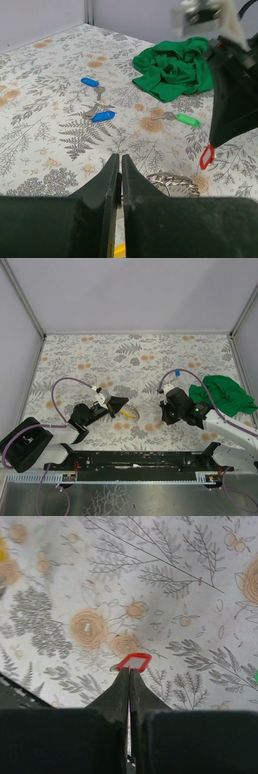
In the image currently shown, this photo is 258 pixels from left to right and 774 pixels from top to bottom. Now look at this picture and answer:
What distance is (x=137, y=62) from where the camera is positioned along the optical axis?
55.8 cm

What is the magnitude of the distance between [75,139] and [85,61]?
0.29 metres

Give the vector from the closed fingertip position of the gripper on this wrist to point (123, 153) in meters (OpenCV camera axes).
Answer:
(-0.003, 0.020, 0.195)

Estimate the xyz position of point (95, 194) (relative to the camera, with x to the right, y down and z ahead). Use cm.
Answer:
(-1.3, 2.5, 7.9)

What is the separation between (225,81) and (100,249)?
0.678 feet

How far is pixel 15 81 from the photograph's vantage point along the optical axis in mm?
471

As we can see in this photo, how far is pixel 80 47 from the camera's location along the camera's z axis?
24.91 inches

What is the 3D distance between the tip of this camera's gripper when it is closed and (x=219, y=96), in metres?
0.15

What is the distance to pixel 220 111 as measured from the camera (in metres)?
0.24

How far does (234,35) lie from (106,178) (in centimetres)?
17.7

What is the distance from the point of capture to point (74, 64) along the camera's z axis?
0.55 m

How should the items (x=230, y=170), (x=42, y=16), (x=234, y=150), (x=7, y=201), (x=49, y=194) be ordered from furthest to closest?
(x=42, y=16) > (x=234, y=150) > (x=230, y=170) > (x=49, y=194) > (x=7, y=201)

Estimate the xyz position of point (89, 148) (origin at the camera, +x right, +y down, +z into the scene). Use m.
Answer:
(-0.067, 0.032, 0.347)

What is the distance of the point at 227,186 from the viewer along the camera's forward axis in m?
0.32

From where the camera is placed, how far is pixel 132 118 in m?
0.41

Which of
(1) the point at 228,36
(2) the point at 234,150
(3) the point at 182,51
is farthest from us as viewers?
(3) the point at 182,51

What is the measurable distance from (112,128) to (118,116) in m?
0.04

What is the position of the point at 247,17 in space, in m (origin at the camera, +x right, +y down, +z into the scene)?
(0.329, -0.308, 0.582)

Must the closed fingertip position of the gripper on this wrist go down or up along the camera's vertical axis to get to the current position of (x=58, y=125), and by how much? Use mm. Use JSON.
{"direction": "up", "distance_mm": 26}

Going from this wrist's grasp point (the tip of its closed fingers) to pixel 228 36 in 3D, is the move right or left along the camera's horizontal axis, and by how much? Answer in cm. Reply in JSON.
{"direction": "right", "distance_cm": 9.9}

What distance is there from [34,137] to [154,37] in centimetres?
57.4

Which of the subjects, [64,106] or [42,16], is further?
[42,16]

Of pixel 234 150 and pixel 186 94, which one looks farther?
pixel 186 94

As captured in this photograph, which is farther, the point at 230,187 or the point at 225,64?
the point at 230,187

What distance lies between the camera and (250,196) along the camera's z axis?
305 millimetres

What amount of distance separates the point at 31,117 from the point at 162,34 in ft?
1.77

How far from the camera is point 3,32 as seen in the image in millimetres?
572
